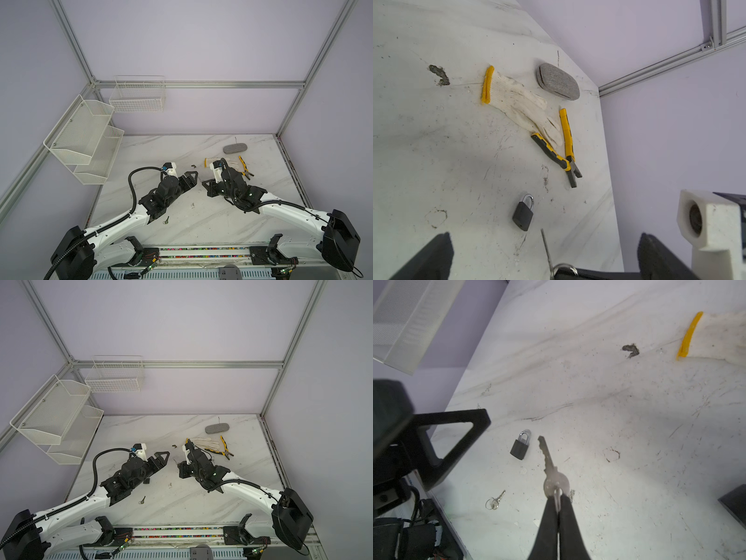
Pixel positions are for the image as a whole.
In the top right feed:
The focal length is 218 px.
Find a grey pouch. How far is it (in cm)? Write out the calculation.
Pixel: (558, 81)
Edges: (552, 94), (564, 70)
Apparent size = √((564 - 552)² + (94 - 70)²) = 27 px
Real size ≈ 6.4 cm
Distance from the camera = focal length × real size / apparent size = 218 × 6.4 / 27 = 51.7 cm
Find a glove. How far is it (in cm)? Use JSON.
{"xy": [522, 101], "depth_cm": 40.2}
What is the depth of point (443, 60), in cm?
30.5
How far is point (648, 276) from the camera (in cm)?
8.7
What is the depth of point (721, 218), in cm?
13.0
